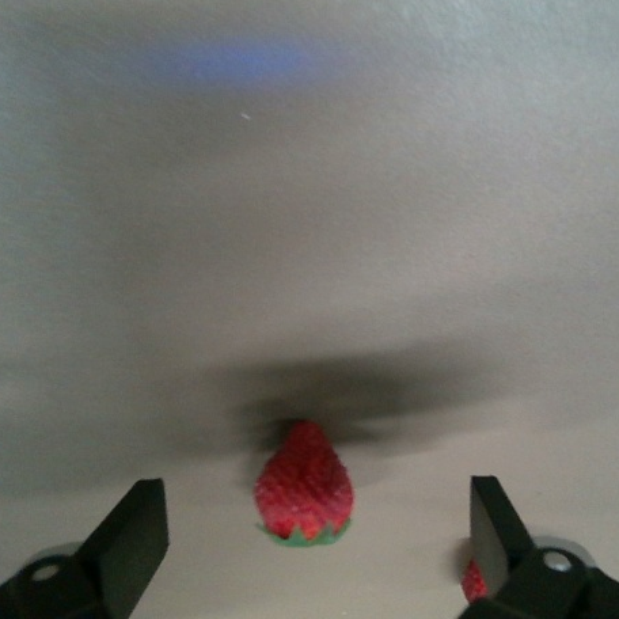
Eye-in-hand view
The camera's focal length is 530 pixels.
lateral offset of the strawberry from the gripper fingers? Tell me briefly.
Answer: Maybe 4 millimetres to the left.
